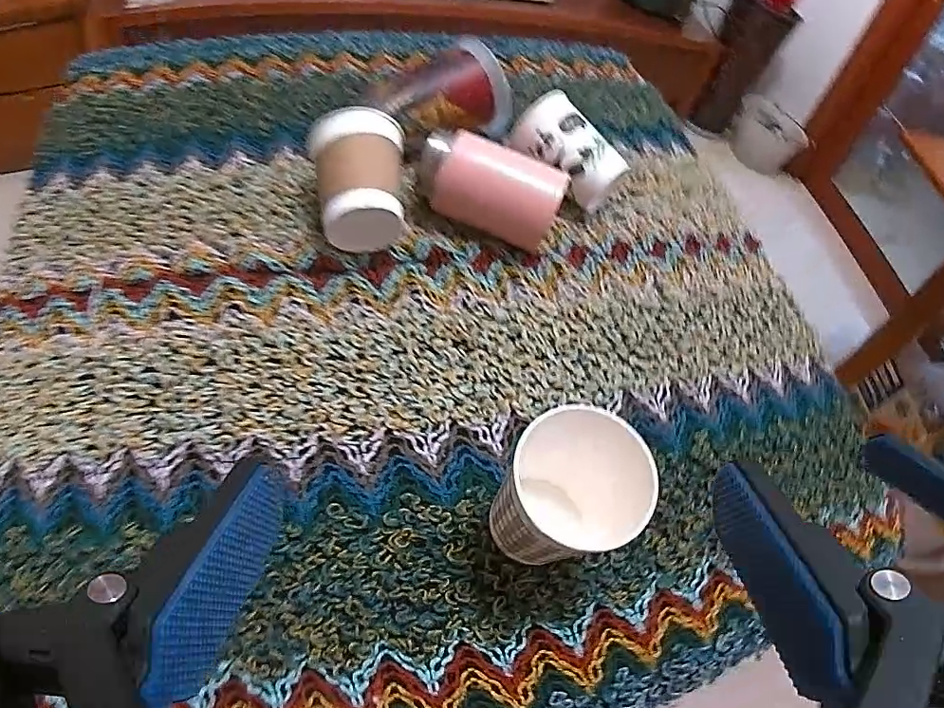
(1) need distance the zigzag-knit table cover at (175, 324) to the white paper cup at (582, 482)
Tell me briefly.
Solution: Roughly 267 millimeters in a straight line.
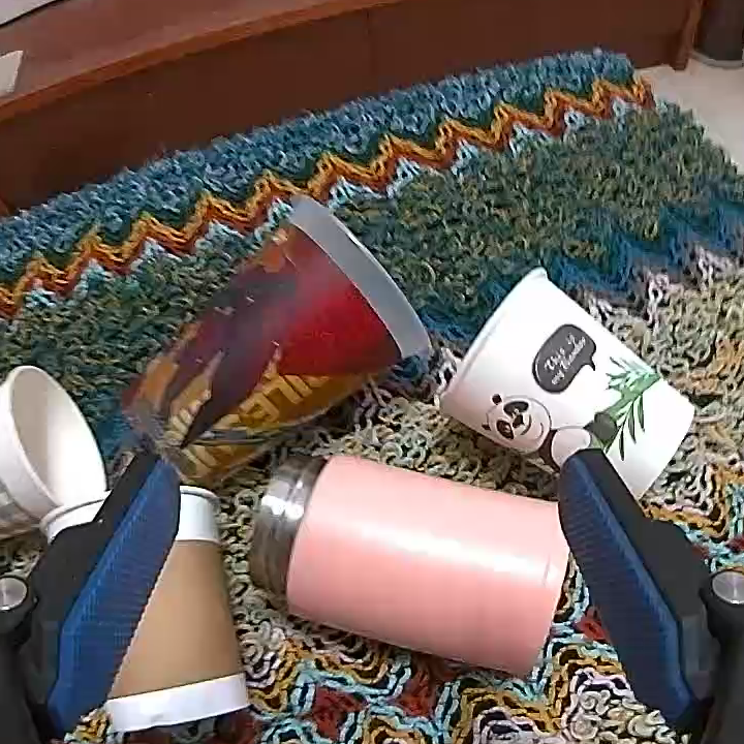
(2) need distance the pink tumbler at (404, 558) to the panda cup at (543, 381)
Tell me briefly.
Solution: Roughly 79 millimeters in a straight line.
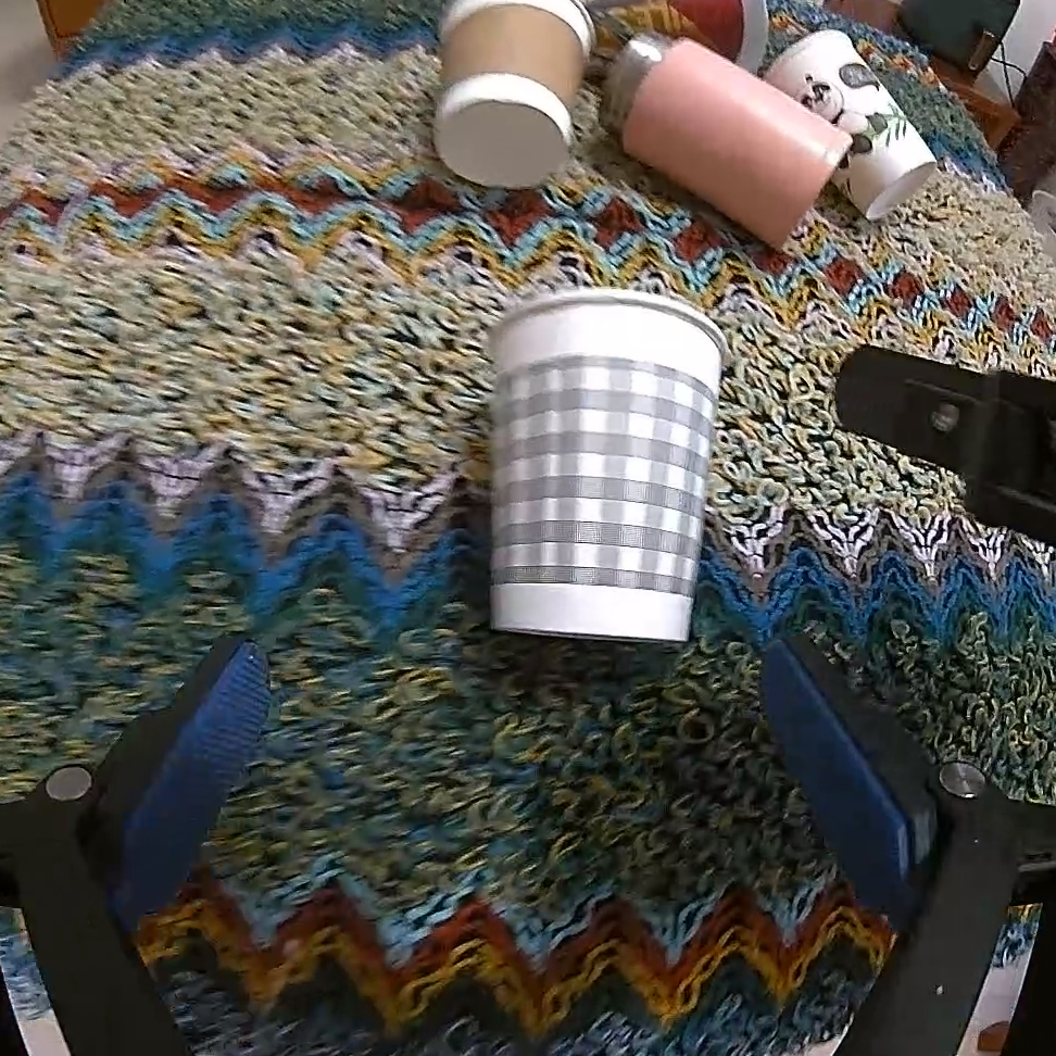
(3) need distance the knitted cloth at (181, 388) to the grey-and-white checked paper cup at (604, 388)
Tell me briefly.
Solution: Roughly 151 millimeters in a straight line.
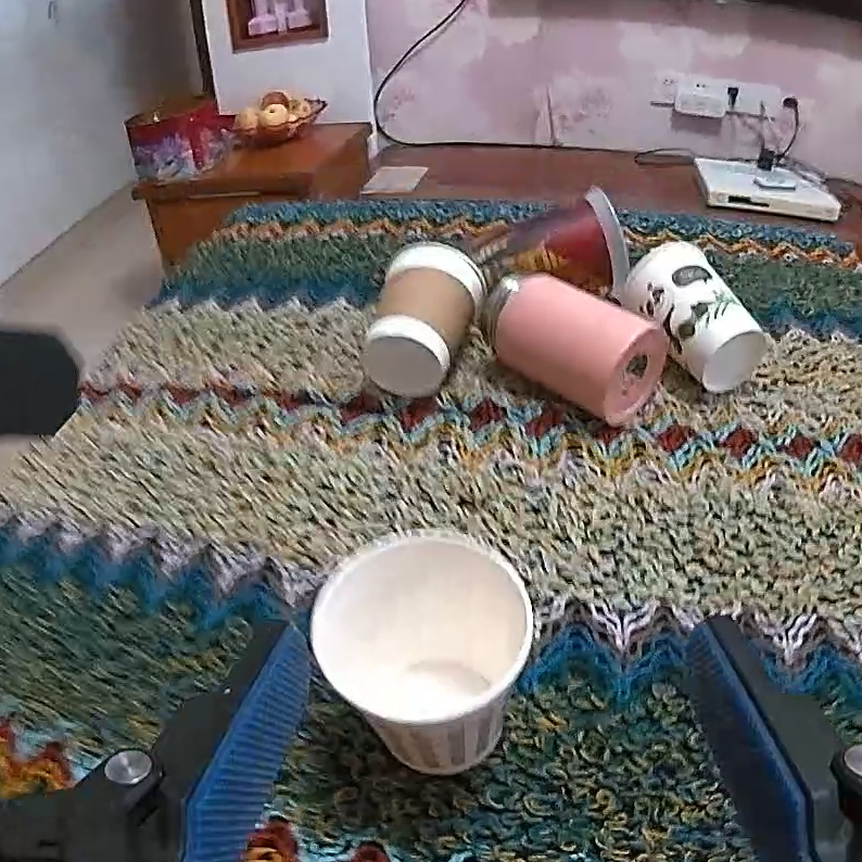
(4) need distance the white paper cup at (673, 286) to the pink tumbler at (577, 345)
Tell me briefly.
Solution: Roughly 88 millimeters in a straight line.
